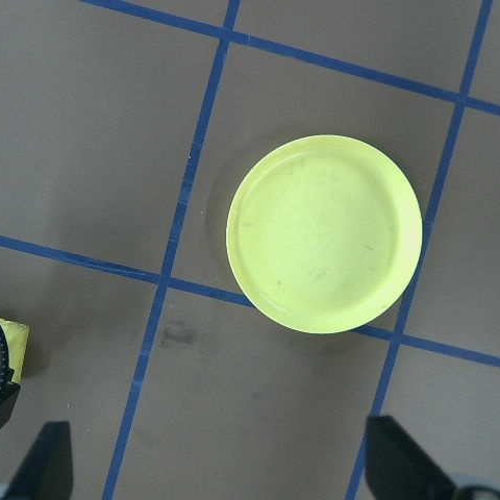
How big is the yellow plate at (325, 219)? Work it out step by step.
Actual span ≈ 18.4 cm
Opposite edges: (323, 135), (323, 332)
Span in the image = 332 - 135 = 197 px
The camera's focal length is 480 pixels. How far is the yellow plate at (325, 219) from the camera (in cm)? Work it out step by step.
Depth = focal length × actual span / span in the image = 480 × 18.4 / 197 = 44.8 cm
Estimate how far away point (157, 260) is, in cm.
45.9
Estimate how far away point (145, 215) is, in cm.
45.6
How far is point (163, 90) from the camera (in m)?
0.45
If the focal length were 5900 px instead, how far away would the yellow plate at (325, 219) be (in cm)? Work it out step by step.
Depth = focal length × actual span / span in the image = 5900 × 18.4 / 197 = 551.1 cm
